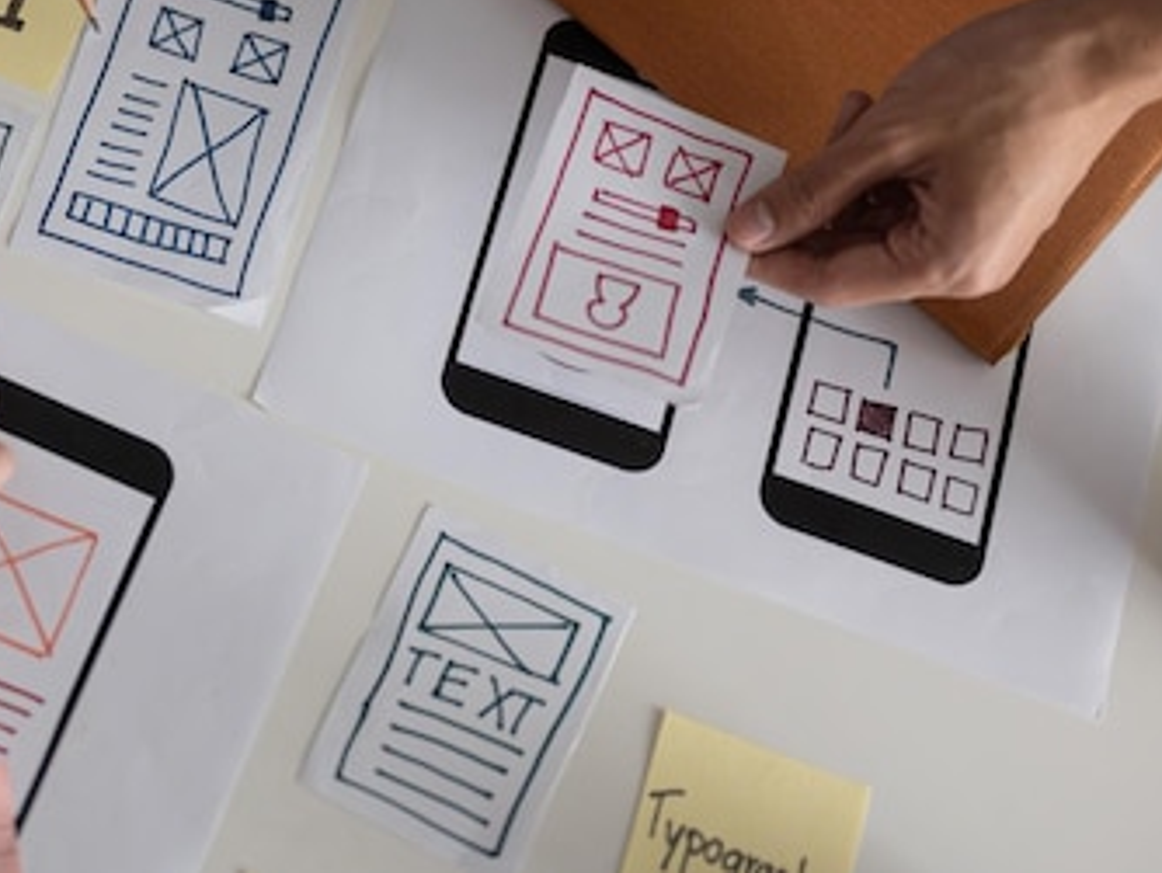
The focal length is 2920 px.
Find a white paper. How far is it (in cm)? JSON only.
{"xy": [760, 370], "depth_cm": 95.0}
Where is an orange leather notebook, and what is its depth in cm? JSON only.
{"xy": [833, 1], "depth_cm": 99.1}
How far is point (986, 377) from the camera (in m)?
0.95
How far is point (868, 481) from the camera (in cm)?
93.7
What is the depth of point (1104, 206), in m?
0.95
